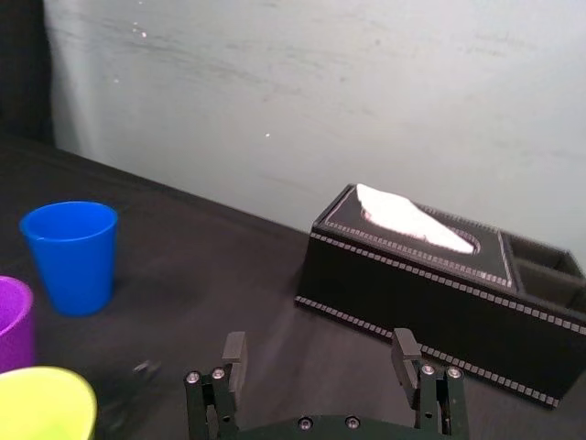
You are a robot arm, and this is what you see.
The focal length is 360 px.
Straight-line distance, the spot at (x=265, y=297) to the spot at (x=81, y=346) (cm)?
16.4

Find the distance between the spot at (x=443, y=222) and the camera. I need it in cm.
37.2

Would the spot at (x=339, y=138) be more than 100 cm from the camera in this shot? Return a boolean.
False

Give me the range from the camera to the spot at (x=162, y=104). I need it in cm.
80.9

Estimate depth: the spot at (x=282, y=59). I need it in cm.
67.2

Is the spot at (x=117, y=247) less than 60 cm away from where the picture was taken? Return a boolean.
True

